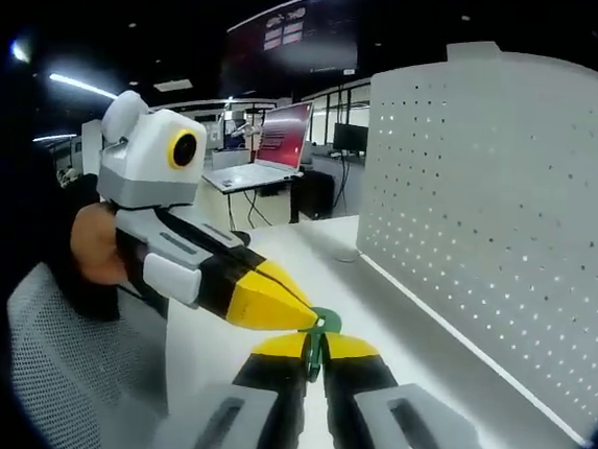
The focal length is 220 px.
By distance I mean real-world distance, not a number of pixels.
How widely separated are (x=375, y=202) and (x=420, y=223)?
0.368 feet

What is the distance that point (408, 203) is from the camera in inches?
12.35

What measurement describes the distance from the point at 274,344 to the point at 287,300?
2.8 cm

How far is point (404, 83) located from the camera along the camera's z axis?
0.27 metres

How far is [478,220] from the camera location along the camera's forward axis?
0.664ft

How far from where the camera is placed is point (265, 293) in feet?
0.34

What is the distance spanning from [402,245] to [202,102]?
241.00 inches

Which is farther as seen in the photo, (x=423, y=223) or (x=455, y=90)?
(x=423, y=223)

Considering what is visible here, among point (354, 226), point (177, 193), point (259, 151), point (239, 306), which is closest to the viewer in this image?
point (239, 306)

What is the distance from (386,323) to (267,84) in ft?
2.46

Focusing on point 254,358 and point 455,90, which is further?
point 455,90

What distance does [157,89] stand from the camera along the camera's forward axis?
364.7cm

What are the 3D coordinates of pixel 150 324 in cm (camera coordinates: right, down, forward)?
(-20.7, 13.5, 23.1)

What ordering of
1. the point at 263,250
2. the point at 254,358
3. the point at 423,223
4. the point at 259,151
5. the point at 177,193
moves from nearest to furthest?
the point at 254,358
the point at 177,193
the point at 423,223
the point at 263,250
the point at 259,151

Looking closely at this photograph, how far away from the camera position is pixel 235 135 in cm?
449.8

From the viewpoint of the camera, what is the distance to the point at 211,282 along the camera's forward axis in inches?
3.99

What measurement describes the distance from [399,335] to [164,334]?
0.33 meters

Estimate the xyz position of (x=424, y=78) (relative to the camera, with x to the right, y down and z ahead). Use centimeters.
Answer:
(17.8, -21.5, 23.2)

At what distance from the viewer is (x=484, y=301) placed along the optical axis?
0.629ft

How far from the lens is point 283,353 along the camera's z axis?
7.9cm

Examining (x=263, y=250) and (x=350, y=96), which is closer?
(x=263, y=250)

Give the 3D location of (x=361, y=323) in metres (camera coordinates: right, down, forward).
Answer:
(0.087, 0.140, 0.282)

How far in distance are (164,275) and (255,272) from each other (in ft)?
0.17
